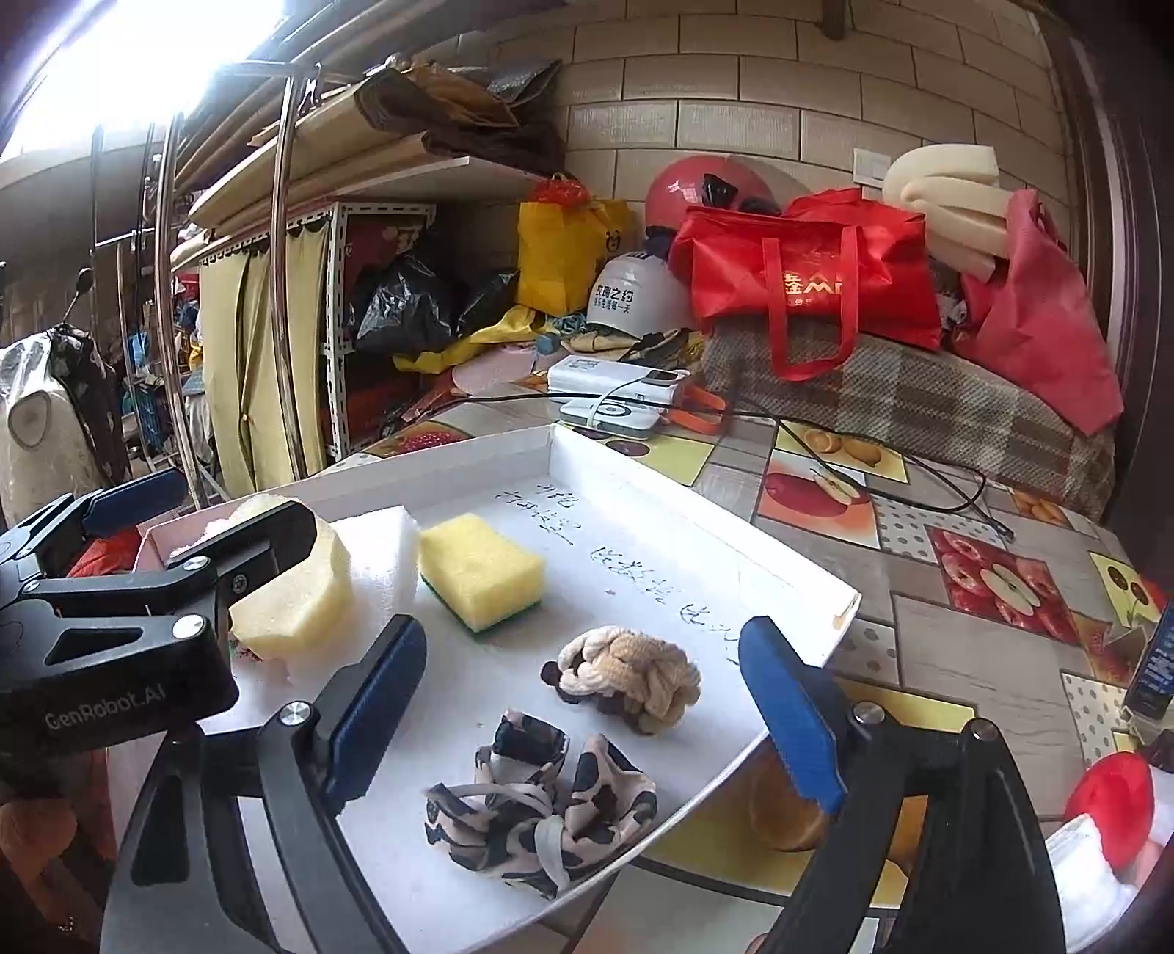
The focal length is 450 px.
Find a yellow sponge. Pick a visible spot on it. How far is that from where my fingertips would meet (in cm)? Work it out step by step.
Where the fingertips would meet: pixel (585, 622), depth ≈ 12.9 cm
Yellow sponge: pixel (481, 569), depth ≈ 19.8 cm
Forward = object depth - fingertip depth = 19.8 - 12.9 = 6.9 cm
Right of the fingertips ≈ -4.6 cm
Down from the fingertips ≈ -0.4 cm
Distance = √(forward² + right² + down²) = √(6.9² + (-4.6)² + (-0.4)²) = 8.3 cm
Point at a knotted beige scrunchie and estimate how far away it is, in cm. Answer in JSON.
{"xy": [632, 676], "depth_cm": 14.0}
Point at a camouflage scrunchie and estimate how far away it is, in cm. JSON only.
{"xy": [544, 815], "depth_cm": 9.9}
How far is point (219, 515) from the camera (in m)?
0.201
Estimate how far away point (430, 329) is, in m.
0.828
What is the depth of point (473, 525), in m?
0.227
